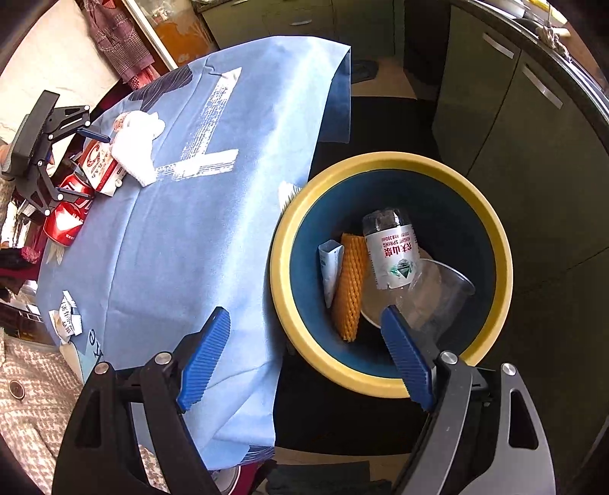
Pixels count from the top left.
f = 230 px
What's the distance between the spot at pixel column 381, row 109 and the spot at pixel column 289, row 166 (centimetres)? Number only.
116.0
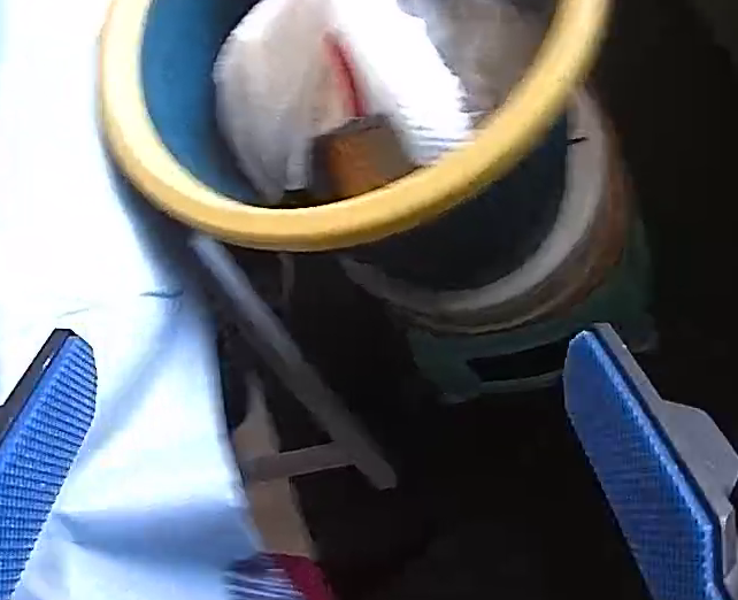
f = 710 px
What's the distance between the spot at pixel column 496, row 506 and the spot at pixel column 239, row 60 (centimetres)? Number only.
66.6
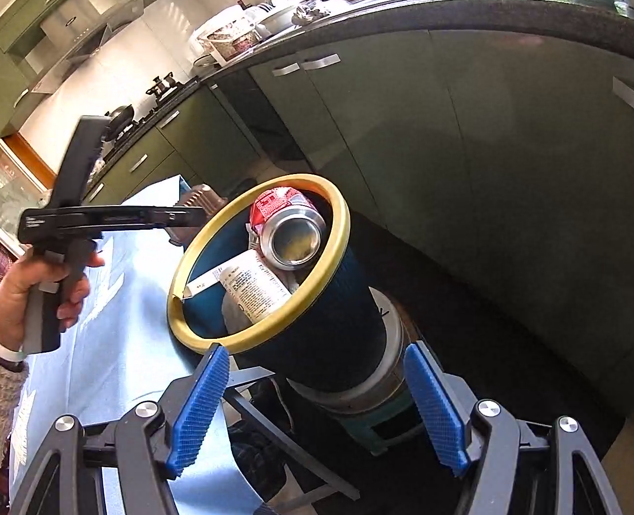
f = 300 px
What's the distance between the spot at pixel column 549, row 182 and the spot at pixel column 176, row 173 (centimetres)? Number only.
191.4
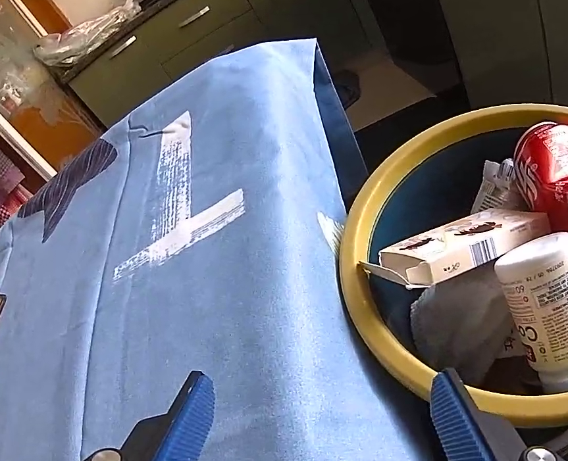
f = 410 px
What's the distance between the spot at pixel column 103, row 202 and the spot at pixel column 377, row 121 (centimetres)? Number only.
125.9
